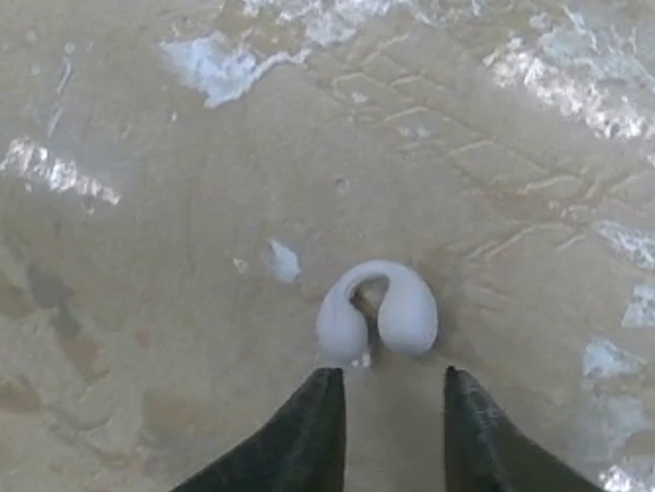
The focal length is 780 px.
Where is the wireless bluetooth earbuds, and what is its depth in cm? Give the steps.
Location: (382, 282)
Opposite edges: (316, 317), (435, 302)
Apparent size = √((435 − 316)² + (317 − 302)²) = 120 px
Physical size ≈ 2.8 cm
Depth = focal length × physical size ÷ apparent size = 780 × 2.8 ÷ 120 = 18.2 cm
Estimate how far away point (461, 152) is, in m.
0.17
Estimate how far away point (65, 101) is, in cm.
18.4
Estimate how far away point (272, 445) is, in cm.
10.1
